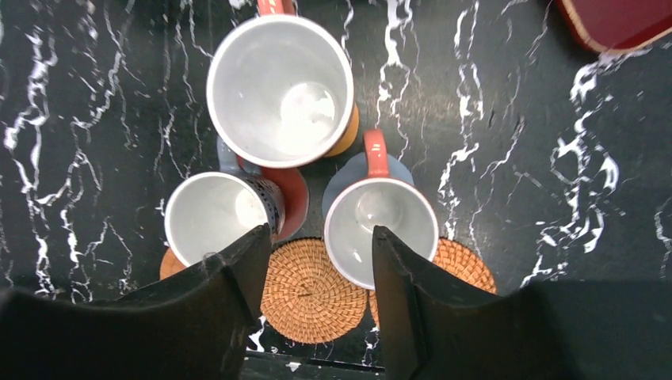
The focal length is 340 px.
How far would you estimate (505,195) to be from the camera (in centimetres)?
28.3

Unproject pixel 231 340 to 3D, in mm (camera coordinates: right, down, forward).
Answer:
(-29, 41, 95)

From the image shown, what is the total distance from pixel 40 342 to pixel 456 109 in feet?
0.936

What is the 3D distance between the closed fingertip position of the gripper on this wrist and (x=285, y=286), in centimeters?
17.5

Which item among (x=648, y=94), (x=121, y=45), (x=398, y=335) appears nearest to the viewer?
(x=398, y=335)

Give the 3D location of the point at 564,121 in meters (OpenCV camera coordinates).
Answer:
(0.181, -0.057, 0.270)

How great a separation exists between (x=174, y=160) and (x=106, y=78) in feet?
0.311

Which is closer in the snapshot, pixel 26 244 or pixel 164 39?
pixel 164 39

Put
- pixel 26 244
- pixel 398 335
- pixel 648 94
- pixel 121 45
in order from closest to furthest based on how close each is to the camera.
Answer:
pixel 398 335, pixel 648 94, pixel 121 45, pixel 26 244

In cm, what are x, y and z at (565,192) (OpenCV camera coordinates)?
(18.6, -0.1, 27.7)

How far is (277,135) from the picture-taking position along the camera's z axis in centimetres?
25.1

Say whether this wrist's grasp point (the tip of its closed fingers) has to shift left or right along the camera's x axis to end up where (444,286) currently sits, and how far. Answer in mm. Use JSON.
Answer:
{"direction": "right", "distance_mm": 33}

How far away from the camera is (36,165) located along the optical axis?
323 mm

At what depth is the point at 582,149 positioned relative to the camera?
271 mm

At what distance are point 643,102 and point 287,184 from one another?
28.8 cm

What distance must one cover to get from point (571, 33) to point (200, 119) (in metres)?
0.306

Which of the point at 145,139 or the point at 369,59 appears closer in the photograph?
the point at 369,59

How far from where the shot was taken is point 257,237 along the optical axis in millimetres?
129

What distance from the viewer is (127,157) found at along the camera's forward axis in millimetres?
312

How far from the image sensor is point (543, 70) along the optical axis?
26.7 centimetres

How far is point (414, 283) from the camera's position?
0.084 metres

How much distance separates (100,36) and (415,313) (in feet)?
1.179

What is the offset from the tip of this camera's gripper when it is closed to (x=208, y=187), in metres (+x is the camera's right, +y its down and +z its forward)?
(-0.077, -0.022, 0.078)

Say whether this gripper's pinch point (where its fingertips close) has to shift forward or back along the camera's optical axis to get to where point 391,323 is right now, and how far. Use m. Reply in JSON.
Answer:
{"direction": "back", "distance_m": 0.047}

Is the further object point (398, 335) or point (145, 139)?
point (145, 139)

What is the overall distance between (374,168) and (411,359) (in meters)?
0.150

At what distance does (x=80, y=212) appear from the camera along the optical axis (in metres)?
0.325
